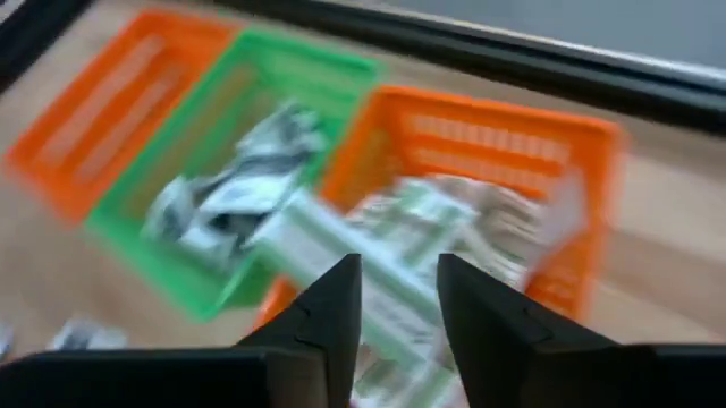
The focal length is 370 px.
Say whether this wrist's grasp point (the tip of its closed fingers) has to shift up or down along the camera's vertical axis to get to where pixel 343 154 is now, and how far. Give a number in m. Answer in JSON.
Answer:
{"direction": "up", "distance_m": 0.042}

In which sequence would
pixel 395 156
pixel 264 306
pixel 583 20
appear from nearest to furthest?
pixel 264 306 → pixel 395 156 → pixel 583 20

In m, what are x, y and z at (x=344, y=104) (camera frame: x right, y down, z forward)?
(-0.015, -0.062, 0.230)

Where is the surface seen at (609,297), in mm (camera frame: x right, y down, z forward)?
(112, 44, 169)

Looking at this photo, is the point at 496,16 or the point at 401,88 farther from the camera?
the point at 496,16

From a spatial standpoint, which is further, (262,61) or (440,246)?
(262,61)

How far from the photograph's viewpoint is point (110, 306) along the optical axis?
0.242m

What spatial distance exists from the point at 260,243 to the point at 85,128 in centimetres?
21.8

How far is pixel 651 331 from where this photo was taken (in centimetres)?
15.9

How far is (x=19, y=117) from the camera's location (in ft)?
1.203

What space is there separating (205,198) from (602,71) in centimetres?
23.5

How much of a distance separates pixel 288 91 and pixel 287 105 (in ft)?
0.034

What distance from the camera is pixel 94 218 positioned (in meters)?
0.202

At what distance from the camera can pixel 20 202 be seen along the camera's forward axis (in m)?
0.311

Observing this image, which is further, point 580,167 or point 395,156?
point 395,156

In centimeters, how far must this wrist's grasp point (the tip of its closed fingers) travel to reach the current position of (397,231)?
6.0

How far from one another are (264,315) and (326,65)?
0.141 m

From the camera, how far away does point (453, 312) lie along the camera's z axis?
0.090 meters

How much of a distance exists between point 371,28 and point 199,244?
0.188 m

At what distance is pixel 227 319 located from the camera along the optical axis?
0.216m

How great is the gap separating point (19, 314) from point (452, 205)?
0.311 m

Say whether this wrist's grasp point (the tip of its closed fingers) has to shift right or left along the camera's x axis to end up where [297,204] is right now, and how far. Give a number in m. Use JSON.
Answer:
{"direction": "left", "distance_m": 0.043}

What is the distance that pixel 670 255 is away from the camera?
0.169 meters

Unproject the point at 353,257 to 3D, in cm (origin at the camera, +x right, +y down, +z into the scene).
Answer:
(-0.4, 1.5, 10.2)

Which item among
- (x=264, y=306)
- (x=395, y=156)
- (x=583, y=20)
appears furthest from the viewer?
(x=583, y=20)

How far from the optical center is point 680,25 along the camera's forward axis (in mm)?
217

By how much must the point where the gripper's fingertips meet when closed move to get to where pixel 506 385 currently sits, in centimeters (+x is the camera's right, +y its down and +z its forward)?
(1.4, 1.4, -4.4)
